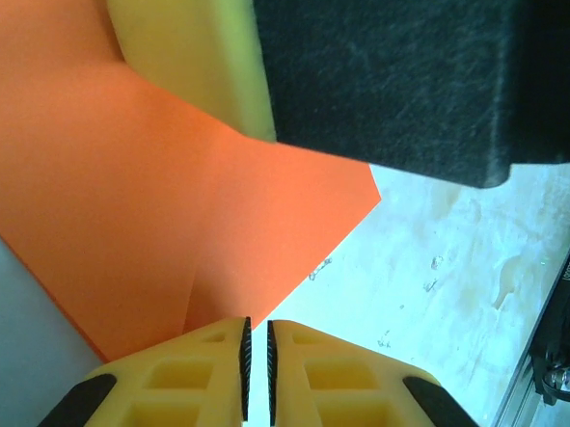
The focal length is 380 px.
[INFO] Cam-frame gripper up/down to face the orange paper at 161,224: Up
[INFO] the orange paper at 161,224 L-R distance from jaws: Left 2.2 cm
